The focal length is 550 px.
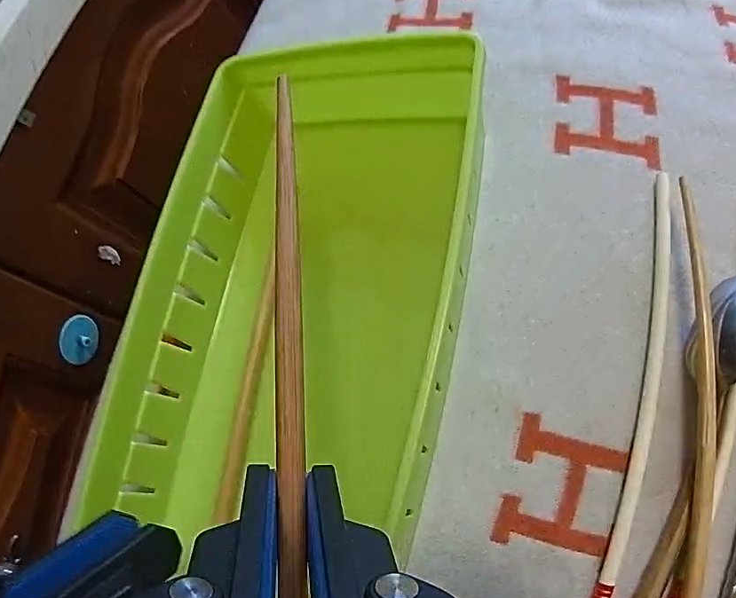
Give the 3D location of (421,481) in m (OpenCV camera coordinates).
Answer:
(0.018, 0.058, 0.167)

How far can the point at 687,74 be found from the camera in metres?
0.204

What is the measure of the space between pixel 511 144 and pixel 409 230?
5.9 cm

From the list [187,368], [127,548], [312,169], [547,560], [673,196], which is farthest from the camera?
[312,169]

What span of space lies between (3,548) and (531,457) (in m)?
0.359

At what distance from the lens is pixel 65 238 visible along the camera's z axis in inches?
13.29

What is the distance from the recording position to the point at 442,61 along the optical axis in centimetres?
20.2

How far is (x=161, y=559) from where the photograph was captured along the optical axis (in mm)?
145

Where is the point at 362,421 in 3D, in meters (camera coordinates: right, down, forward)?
(-0.002, 0.045, 0.197)

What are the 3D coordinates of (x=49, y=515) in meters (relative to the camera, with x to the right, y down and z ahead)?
(-0.239, 0.163, 0.338)

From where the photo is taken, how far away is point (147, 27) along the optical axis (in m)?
0.382

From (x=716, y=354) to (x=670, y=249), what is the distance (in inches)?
1.73

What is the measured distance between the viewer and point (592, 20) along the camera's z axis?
22.9 centimetres

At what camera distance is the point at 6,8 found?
0.875ft

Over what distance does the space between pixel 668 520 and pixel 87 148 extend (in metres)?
0.406

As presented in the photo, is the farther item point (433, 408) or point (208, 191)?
point (208, 191)

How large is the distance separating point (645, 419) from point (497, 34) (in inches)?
7.42

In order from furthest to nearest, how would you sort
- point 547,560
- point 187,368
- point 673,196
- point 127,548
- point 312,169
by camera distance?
1. point 312,169
2. point 187,368
3. point 673,196
4. point 547,560
5. point 127,548

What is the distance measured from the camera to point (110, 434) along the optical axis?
0.181 m

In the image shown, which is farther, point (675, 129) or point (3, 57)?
point (3, 57)

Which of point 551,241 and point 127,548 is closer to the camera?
point 127,548

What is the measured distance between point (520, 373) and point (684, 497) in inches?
2.91

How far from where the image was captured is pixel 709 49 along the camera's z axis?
0.670ft
